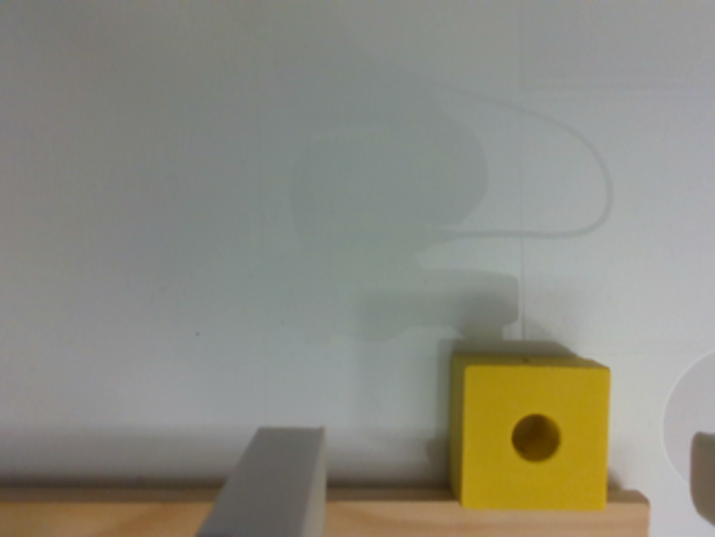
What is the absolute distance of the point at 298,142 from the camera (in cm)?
25.7

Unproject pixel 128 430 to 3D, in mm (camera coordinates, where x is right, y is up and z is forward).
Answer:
(-87, -62, 260)

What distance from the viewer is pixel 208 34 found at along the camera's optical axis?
0.832ft

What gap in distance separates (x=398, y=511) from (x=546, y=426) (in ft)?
0.200

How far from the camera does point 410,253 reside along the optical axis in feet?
0.855

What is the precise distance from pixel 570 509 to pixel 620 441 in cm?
4.4

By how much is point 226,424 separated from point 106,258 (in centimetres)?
7.7

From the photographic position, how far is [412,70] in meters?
0.257

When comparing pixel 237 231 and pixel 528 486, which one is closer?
pixel 528 486

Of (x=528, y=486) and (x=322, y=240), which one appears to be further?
(x=322, y=240)

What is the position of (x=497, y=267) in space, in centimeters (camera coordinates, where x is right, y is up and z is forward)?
(5.3, 0.0, 26.2)

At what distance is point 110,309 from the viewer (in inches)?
10.15

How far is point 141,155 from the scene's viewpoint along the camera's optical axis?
255 mm

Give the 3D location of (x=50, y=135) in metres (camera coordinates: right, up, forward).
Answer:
(-0.113, 0.048, 0.254)

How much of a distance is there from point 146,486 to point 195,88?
150mm

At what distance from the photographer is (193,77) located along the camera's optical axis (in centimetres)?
25.4

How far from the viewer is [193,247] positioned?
0.258 metres

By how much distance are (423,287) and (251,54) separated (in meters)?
0.108

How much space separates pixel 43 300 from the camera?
257 mm
